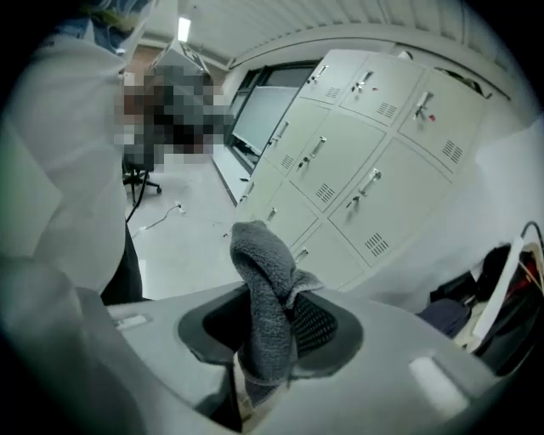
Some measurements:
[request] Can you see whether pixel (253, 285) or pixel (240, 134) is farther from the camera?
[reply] I'd go with pixel (240, 134).
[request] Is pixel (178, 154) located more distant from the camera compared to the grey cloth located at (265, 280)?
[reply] yes
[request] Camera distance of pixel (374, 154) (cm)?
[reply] Its depth is about 37 cm.
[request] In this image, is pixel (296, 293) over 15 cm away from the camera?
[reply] no
